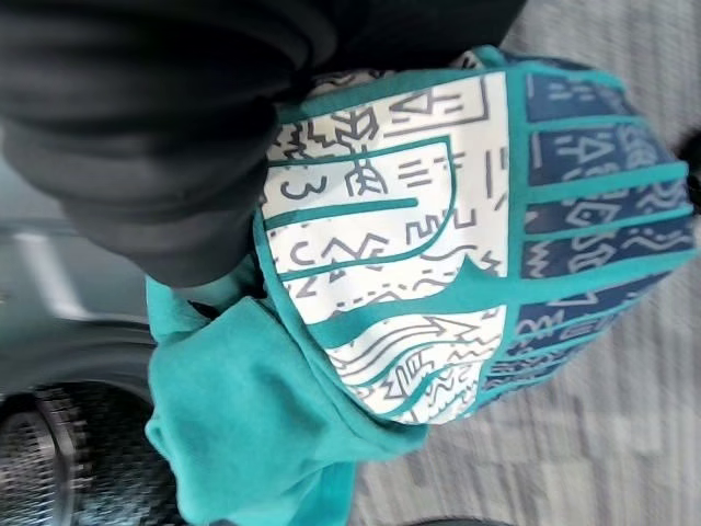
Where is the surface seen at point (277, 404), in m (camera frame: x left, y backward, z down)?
(0.016, -0.095, 0.034)

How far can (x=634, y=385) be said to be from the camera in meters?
0.487

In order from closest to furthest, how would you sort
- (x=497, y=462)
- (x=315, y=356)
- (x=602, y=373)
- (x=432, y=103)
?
(x=432, y=103) < (x=315, y=356) < (x=602, y=373) < (x=497, y=462)

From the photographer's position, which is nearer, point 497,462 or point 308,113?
point 308,113

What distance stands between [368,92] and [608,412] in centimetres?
64.5

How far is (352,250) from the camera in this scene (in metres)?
0.073

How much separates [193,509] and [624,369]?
594 mm

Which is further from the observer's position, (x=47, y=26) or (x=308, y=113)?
(x=308, y=113)

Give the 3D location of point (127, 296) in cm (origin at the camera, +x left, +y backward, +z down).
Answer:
(14.8, -24.8, 1.1)

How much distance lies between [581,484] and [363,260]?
29.07 inches

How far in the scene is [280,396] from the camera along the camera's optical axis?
0.312ft

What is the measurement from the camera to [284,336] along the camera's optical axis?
0.091m

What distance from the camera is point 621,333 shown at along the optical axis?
464 millimetres

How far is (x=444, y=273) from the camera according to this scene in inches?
2.83

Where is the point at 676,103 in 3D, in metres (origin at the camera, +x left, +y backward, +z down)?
(-0.363, -0.358, -0.188)

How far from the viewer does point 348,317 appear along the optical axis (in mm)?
79

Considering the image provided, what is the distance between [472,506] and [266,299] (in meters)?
0.770

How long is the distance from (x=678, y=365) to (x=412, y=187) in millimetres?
613

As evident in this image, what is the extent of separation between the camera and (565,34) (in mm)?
359

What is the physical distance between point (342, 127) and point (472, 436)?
2.134 feet

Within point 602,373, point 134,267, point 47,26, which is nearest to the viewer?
point 47,26

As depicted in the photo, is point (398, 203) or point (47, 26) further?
point (398, 203)

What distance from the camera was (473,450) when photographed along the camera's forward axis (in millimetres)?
609
